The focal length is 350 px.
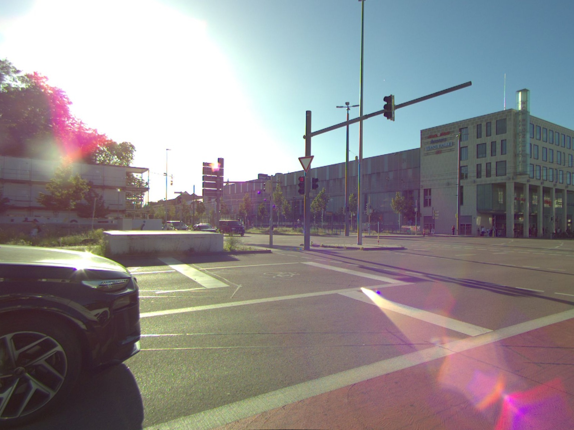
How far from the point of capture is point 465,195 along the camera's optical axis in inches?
2589

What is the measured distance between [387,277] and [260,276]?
3080 millimetres

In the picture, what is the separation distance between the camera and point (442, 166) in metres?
69.6

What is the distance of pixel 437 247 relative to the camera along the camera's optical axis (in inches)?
740

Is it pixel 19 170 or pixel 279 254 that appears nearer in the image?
pixel 279 254

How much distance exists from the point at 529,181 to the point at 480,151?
402 inches

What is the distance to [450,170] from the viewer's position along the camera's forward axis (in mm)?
68254

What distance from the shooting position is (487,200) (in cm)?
6272

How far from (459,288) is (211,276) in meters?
5.49

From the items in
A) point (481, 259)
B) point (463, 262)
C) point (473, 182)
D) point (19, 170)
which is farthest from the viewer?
point (473, 182)

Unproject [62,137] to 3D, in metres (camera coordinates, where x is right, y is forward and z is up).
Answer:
(-34.74, 54.91, 11.51)

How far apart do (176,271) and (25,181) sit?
138ft

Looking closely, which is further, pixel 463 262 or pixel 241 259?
pixel 463 262

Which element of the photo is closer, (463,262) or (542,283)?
(542,283)

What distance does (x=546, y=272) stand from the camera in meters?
9.96

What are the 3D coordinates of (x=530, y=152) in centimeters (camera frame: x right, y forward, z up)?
(4411, 6378, 1090)

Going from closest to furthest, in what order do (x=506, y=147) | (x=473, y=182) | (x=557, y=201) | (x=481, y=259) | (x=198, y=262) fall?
1. (x=198, y=262)
2. (x=481, y=259)
3. (x=506, y=147)
4. (x=473, y=182)
5. (x=557, y=201)

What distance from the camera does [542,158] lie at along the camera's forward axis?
2611 inches

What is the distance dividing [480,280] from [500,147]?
207 ft

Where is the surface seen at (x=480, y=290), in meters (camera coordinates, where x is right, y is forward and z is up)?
(4.01, 7.26, -1.50)

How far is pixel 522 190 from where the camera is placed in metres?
62.5

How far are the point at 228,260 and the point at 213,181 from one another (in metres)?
23.1

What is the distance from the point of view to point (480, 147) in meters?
63.8
